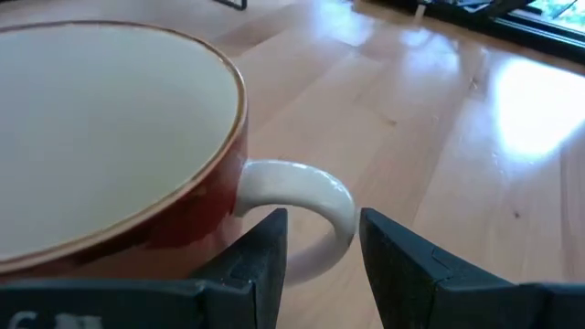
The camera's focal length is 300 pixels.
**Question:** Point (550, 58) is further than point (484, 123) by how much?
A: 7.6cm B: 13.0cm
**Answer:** B: 13.0cm

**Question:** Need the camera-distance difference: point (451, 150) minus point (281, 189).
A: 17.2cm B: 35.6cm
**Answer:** A: 17.2cm

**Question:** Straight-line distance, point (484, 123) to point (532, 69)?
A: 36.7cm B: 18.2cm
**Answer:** B: 18.2cm

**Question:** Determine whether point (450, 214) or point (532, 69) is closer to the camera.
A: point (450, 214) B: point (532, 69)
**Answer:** A: point (450, 214)

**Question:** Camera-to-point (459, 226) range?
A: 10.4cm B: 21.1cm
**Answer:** B: 21.1cm

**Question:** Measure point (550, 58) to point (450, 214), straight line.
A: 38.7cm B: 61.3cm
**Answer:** A: 38.7cm

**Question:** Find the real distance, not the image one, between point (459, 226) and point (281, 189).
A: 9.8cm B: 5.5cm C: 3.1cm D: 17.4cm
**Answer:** D: 17.4cm

